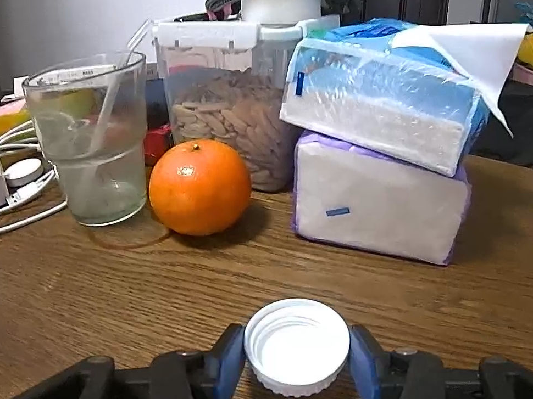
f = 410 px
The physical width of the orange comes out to 2.5 in.
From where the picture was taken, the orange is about 9.3 in away.
